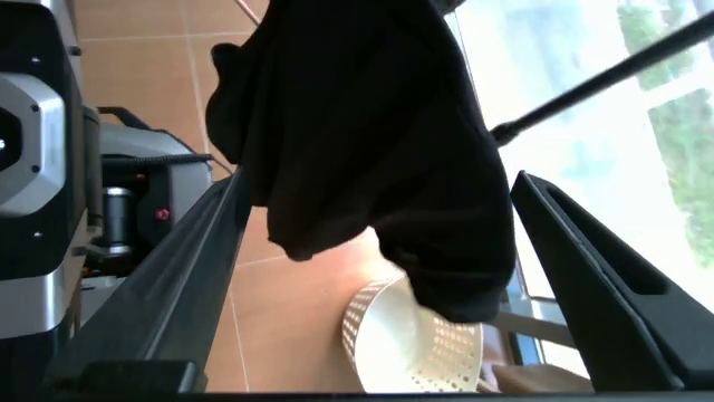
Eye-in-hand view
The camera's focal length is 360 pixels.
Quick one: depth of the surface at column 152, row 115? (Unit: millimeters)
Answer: 1154
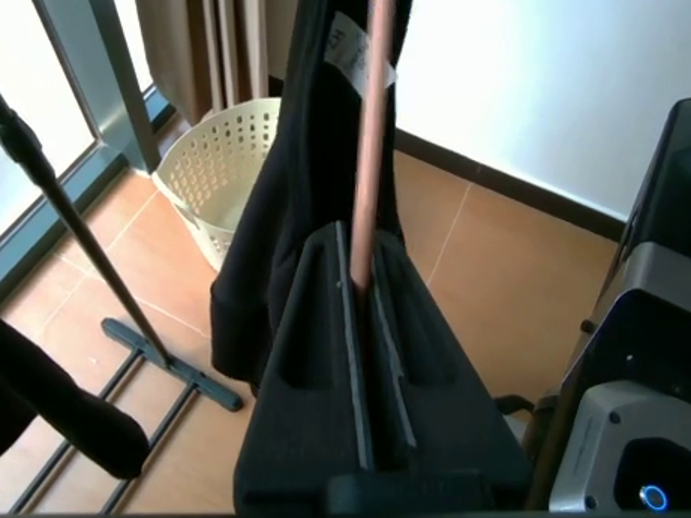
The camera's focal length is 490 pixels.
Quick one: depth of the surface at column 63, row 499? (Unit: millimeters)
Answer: 1024
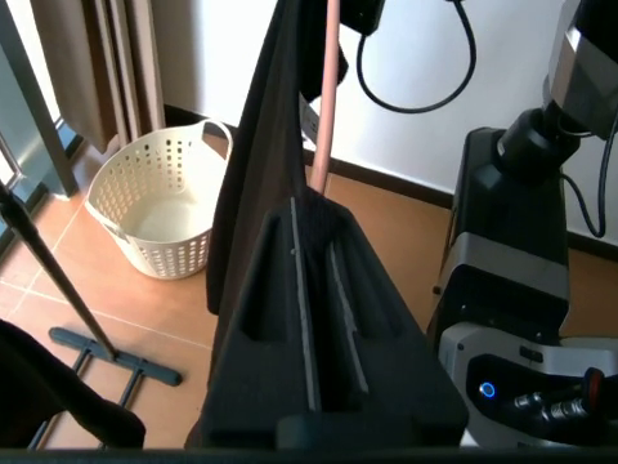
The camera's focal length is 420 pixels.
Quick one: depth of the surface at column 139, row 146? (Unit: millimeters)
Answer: 1245
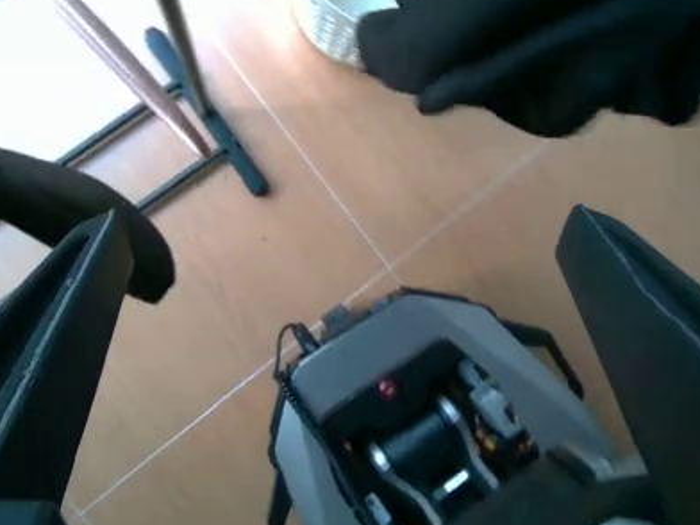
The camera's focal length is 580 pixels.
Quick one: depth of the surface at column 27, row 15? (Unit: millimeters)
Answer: 1143
